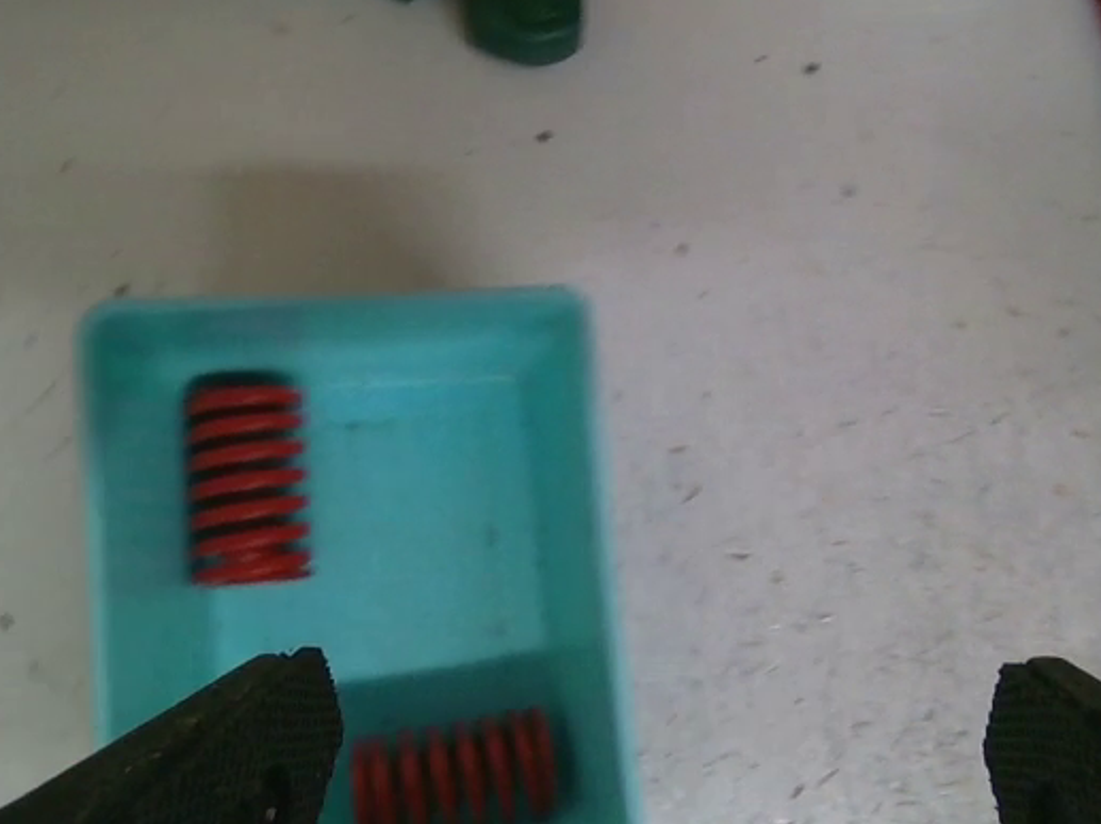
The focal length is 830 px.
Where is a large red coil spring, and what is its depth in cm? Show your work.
Location: (248, 503)
Edge pixels: (240, 376), (252, 583)
Span in pixels = √((252 − 240)² + (583 − 376)²) = 207 px
Real span ≈ 5.4 cm
Depth = focal length × real span ÷ span in pixels = 830 × 5.4 ÷ 207 = 21.7 cm
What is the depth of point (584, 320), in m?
0.196
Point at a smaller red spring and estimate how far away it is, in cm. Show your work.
Location: (465, 780)
Edge pixels: (354, 800), (555, 765)
Span in pixels = √((555 − 354)² + (800 − 765)²) = 204 px
Real span ≈ 5.3 cm
Depth = focal length × real span ÷ span in pixels = 830 × 5.3 ÷ 204 = 21.6 cm
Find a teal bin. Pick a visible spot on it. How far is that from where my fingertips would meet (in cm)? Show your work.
Where the fingertips would meet: at (671, 704), depth ≈ 9.5 cm
Teal bin: at (454, 603), depth ≈ 24.5 cm
Ahead = object depth − fingertip depth = 24.5 − 9.5 = 15.0 cm
Right of the fingertips ≈ -6.3 cm
Down from the fingertips ≈ 2.3 cm
Total distance = √(ahead² + right² + down²) = √(15.0² + (-6.3)² + 2.3²) = 16.4 cm
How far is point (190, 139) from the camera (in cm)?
24.4
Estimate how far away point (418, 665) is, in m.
0.239
